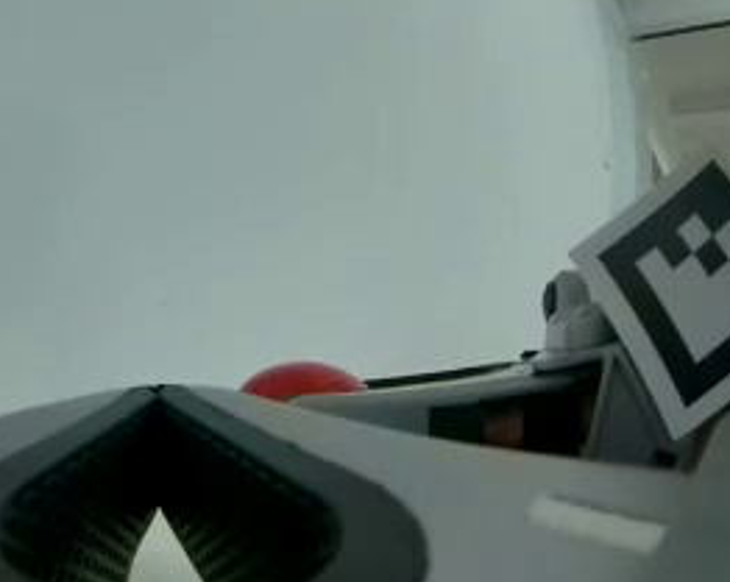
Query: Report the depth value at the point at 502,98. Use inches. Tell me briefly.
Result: From where the picture was taken, the point at 502,98 is about 34 in away.
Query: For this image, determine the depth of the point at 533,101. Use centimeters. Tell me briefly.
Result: Looking through the camera, the point at 533,101 is about 99 cm away.
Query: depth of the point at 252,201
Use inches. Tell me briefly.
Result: From the lens, the point at 252,201 is about 19 in away.
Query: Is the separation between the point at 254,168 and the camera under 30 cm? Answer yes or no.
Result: No
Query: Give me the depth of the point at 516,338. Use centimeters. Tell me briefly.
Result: The z-distance from the camera to the point at 516,338 is 102 cm.
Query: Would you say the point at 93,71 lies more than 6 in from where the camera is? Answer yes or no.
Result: Yes
